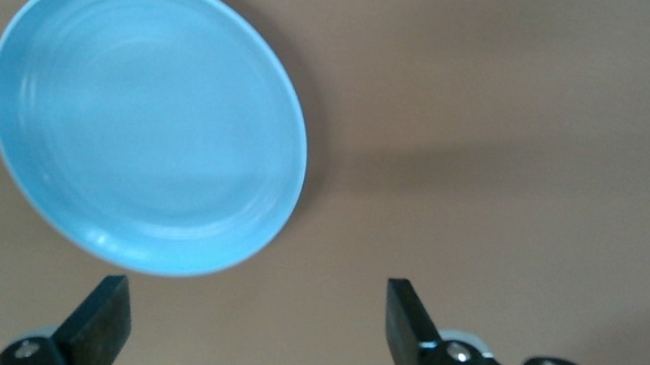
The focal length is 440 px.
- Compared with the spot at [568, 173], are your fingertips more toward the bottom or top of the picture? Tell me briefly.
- The fingertips are nearer the bottom of the picture than the spot at [568, 173].
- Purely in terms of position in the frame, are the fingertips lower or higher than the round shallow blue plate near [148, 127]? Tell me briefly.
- The fingertips are lower in the frame.
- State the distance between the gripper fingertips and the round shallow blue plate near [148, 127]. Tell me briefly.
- 15.6 centimetres from the fingertips.
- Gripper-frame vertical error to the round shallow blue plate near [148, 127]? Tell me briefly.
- Move 4.7 centimetres up.
